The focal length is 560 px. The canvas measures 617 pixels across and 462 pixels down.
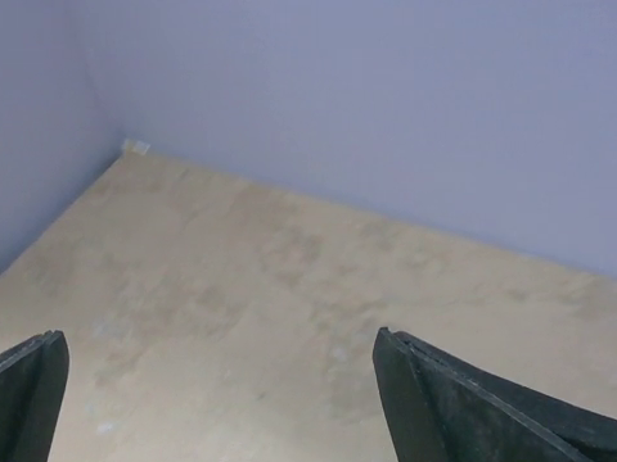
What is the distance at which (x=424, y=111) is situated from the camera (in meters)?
0.698

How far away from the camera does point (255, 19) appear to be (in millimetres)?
708

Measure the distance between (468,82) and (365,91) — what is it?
126 millimetres

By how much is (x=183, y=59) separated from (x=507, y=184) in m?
0.480

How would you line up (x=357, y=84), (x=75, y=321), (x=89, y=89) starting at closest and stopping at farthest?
(x=357, y=84), (x=75, y=321), (x=89, y=89)

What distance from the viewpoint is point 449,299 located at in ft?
2.450

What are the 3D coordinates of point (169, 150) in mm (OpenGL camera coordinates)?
(-254, 146, -989)

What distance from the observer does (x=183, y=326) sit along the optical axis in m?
0.743

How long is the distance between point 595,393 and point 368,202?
370 millimetres

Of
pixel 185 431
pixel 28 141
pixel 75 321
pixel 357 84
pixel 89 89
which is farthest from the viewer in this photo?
pixel 89 89

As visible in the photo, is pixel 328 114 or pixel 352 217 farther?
pixel 352 217

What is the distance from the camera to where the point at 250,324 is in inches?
29.11

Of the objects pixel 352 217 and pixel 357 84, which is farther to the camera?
pixel 352 217

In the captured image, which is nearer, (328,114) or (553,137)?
(553,137)

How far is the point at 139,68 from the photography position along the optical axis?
86.8 cm

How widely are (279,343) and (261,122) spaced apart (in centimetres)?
32.9

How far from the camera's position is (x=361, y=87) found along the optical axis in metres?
0.713

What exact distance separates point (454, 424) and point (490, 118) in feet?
2.010

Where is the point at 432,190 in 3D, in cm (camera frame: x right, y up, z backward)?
(16.3, 5.5, -78.2)

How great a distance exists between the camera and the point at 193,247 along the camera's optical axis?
2.761ft

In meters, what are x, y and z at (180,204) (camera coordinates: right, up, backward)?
(-0.214, 0.044, -0.909)

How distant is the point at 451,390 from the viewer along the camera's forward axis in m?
0.106

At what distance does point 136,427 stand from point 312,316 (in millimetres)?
261
